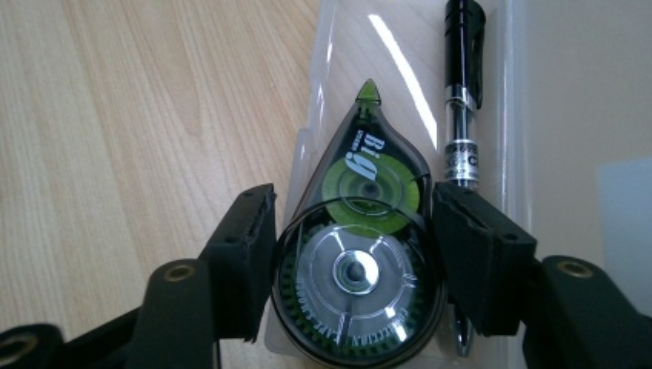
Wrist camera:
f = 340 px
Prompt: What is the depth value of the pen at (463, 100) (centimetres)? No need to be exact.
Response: 13 centimetres

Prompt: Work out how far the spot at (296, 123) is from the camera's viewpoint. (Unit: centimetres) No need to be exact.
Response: 14 centimetres

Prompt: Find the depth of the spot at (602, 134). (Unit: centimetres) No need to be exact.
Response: 13 centimetres

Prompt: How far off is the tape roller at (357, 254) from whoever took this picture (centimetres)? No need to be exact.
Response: 8 centimetres

